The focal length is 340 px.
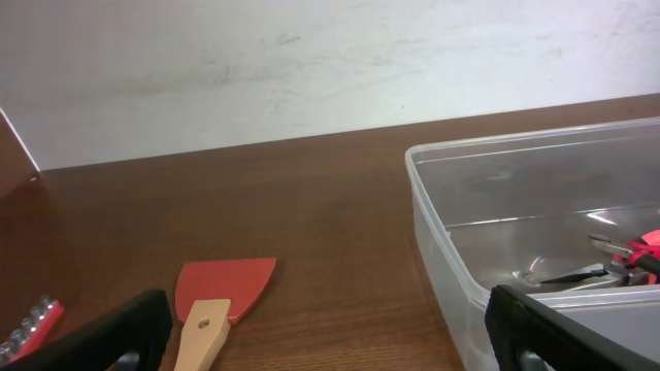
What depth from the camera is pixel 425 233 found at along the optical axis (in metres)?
0.277

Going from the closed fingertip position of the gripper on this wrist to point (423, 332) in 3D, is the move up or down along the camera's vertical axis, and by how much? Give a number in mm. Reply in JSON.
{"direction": "down", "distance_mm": 82}

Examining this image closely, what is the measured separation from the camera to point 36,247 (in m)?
0.426

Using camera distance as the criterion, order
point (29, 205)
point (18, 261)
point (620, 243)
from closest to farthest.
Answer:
point (620, 243) → point (18, 261) → point (29, 205)

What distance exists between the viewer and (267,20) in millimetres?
523

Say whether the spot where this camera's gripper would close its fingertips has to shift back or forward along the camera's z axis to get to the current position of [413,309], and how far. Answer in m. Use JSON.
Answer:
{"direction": "forward", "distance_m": 0.189}

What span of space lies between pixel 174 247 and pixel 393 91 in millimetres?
425

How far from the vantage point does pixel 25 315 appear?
1.080ft

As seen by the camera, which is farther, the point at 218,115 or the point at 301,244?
the point at 218,115

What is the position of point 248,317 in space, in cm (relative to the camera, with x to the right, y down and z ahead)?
(-7.4, 11.7, 29.6)

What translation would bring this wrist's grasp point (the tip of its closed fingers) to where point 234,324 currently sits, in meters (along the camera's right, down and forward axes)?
(-0.084, 0.087, 0.197)

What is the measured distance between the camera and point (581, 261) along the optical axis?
30.6 centimetres

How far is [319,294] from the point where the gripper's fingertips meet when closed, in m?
0.225

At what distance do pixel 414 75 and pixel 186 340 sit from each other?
51.0cm

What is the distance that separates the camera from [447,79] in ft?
1.903

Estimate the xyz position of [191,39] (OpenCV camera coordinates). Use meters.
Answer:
(-0.225, -0.236, 0.533)

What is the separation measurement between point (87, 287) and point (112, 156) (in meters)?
0.350

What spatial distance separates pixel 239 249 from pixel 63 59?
46.9 centimetres

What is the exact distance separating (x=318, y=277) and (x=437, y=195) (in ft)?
0.486

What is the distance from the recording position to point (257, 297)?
29.9cm

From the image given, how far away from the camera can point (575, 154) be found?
322mm

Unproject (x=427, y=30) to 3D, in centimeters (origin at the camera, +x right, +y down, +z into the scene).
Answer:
(15.5, -25.3, 53.9)

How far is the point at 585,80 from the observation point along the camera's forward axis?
1.932 feet

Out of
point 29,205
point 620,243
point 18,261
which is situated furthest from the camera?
point 29,205

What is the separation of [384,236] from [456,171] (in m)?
0.102

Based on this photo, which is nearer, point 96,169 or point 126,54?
point 126,54

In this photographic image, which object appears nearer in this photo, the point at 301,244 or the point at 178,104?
the point at 301,244
